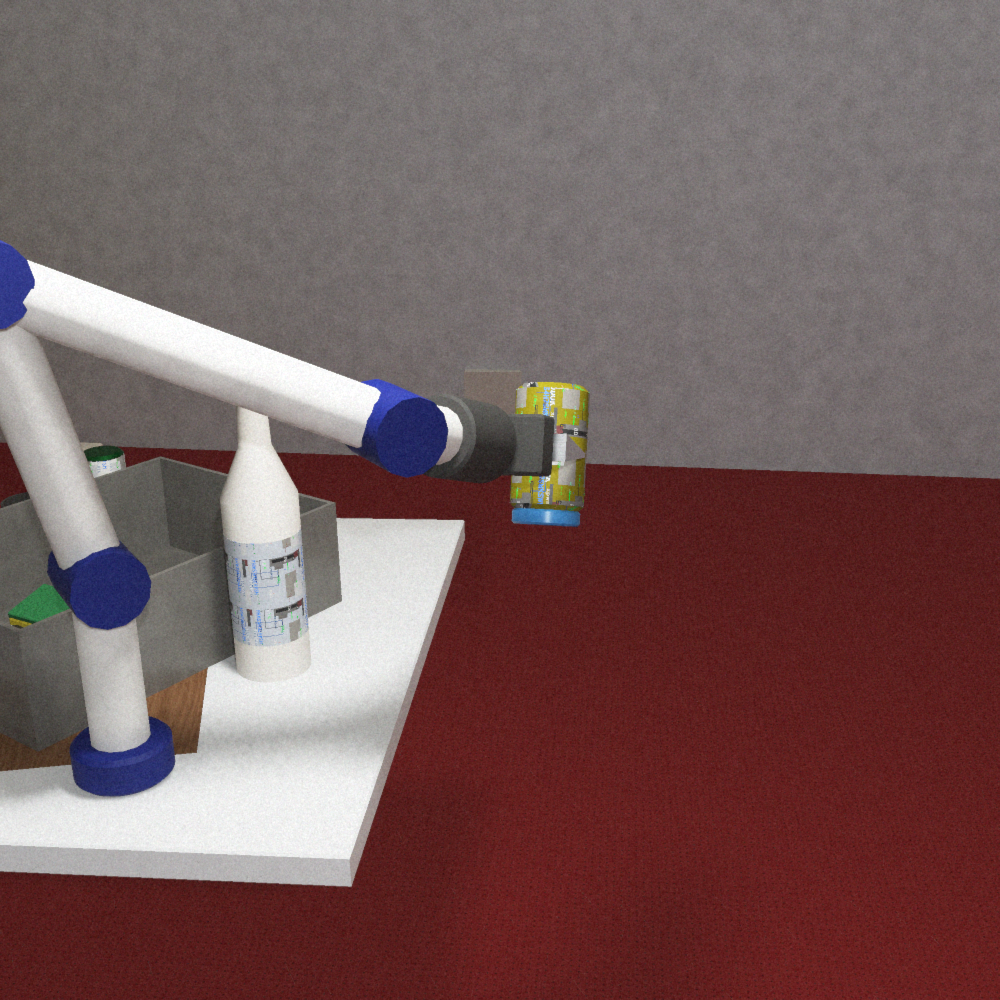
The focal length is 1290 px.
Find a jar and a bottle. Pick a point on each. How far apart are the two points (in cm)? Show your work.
Jar: pixel (566, 478), depth ~ 126.2 cm
Bottle: pixel (264, 558), depth ~ 124.4 cm
Difference across the image ~ 30.3 cm
Depth difference = 126.2 - 124.4 = 1.8 cm
Straight-line distance = sqrt(difference across the image**2 + depth difference**2) = sqrt(30.3**2 + 1.8**2) = 30.4 cm
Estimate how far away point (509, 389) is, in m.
4.475
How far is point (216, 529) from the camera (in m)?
1.564
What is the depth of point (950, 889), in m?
2.265
